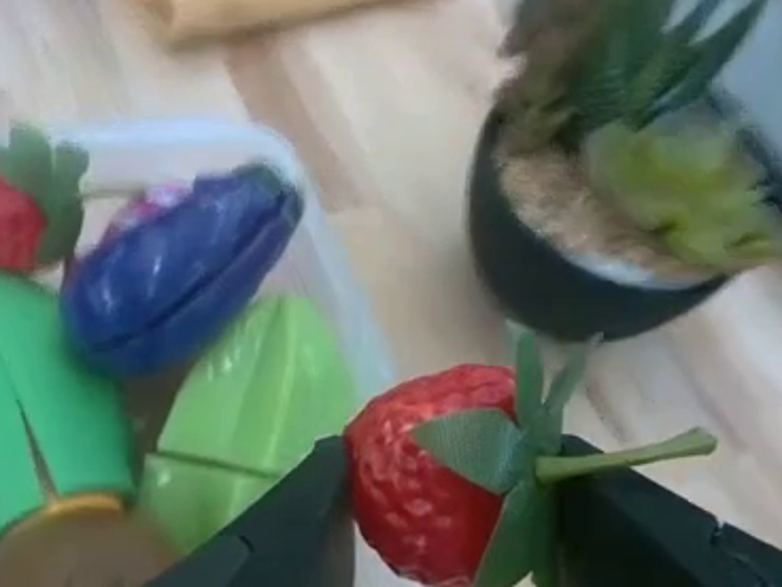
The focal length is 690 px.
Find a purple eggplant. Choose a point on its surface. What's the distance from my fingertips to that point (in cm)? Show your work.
Where the fingertips would meet: at (451, 463), depth ≈ 10.9 cm
Purple eggplant: at (158, 288), depth ≈ 15.8 cm
Ahead = object depth - fingertip depth = 15.8 - 10.9 = 4.9 cm
Right of the fingertips ≈ -6.2 cm
Down from the fingertips ≈ -3.2 cm
Distance = √(ahead² + right² + down²) = √(4.9² + (-6.2)² + (-3.2)²) = 8.5 cm
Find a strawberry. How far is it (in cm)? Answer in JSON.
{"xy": [7, 224], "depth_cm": 18.0}
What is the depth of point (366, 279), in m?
0.265
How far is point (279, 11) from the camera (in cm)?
32.4
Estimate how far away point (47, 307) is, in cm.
17.6
